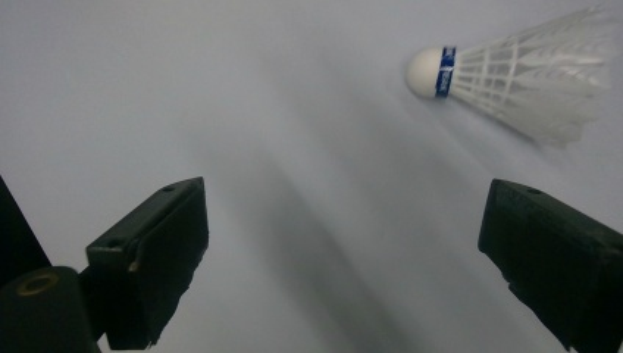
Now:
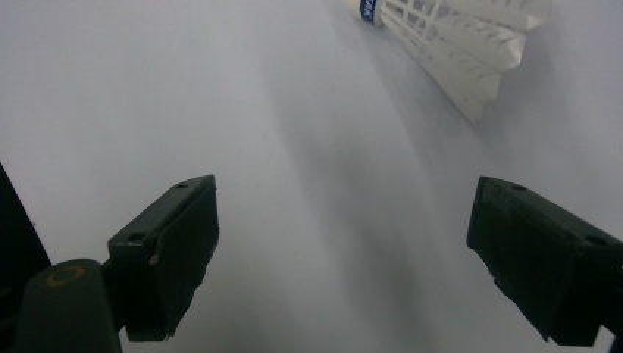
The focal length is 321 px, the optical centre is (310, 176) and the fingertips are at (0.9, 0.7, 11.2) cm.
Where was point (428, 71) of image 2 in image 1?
[506, 122]
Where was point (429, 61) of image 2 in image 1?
[512, 108]
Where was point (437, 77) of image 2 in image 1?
[516, 123]
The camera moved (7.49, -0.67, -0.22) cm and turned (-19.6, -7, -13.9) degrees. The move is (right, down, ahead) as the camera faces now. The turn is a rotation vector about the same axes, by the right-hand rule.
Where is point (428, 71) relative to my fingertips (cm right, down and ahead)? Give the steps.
Same point in image 1: (506, 122)
Lens distortion: small
With the camera's turn undone = (506, 122) rotated by (19.6, 7, 13.9) degrees = (613, 54)
Shift in x = 613 − 428 = 185 px
Pixels from centre = 613 − 310 = 303 px
Depth = (focal length × move right − pixels from centre × move ahead) / shift = (321 × 7.49 − 303 × (-0.22)) / 185 = (2404.29 − (-66.66)) / 185 = 2470.95 / 185 = 13.4 cm
Right of the camera = (x − centre x) × depth / focal length = (428 − 310) × 13.4 / 321 = 4.9 cm
Down from the camera = (y − centre y) × depth / focal length = (71 − 176) × 13.4 / 321 = -4.4 cm
From the fingertips = (right, down, depth) − fingertips = (4.9, -4.4, 13.4) − (0.9, 0.7, 11.2) = (4.0, -5.1, 2.2) cm
Between the fingers? no
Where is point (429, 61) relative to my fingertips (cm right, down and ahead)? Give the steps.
Same point in image 1: (512, 108)
Lens distortion: small
With the camera's turn undone = (512, 108) rotated by (19.6, 7, 13.9) degrees = (630, 38)
Shift in x = 630 − 429 = 201 px
Pixels from centre = 630 − 310 = 320 px
Depth = (focal length × move right − pixels from centre × move ahead) / shift = (321 × 7.49 − 320 × (-0.22)) / 201 = (2404.29 − (-70.4)) / 201 = 2474.69 / 201 = 12.3 cm
Right of the camera = (x − centre x) × depth / focal length = (429 − 310) × 12.3 / 321 = 4.6 cm
Down from the camera = (y − centre y) × depth / focal length = (61 − 176) × 12.3 / 321 = -4.4 cm
From the fingertips = (right, down, depth) − fingertips = (4.6, -4.4, 12.3) − (0.9, 0.7, 11.2) = (3.7, -5.1, 1.1) cm
Between the fingers? no
